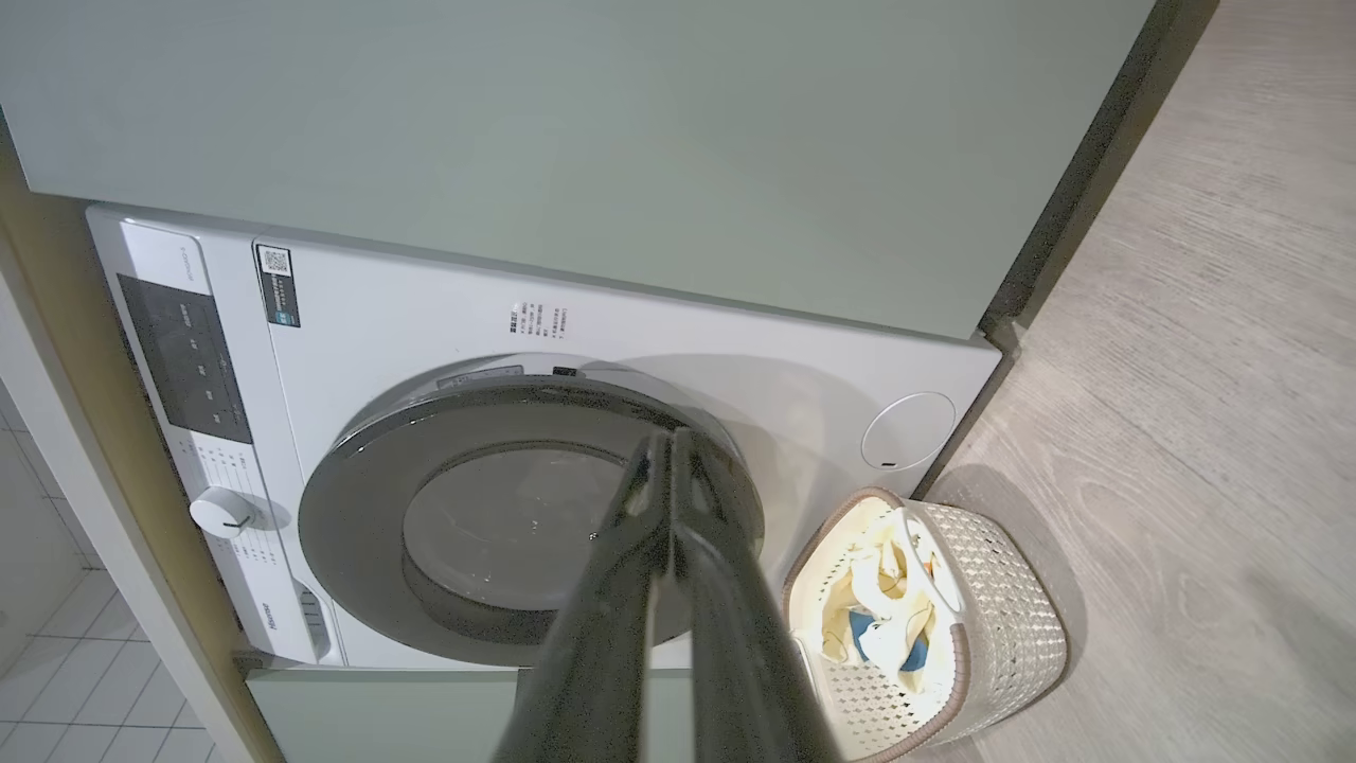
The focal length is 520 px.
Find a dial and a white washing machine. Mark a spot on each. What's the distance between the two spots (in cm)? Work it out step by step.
Dial: pixel (224, 512), depth ≈ 49.5 cm
White washing machine: pixel (411, 395), depth ≈ 45.4 cm
Offset in the image plane ≈ 24.0 cm
Depth offset = 49.5 − 45.4 = 4.1 cm
Distance = √(offset in the image plane² + depth offset²) = √(24.0² + 4.1²) = 24.3 cm
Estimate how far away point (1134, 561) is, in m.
0.401
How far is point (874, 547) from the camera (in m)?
0.564
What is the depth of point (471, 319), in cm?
41.4
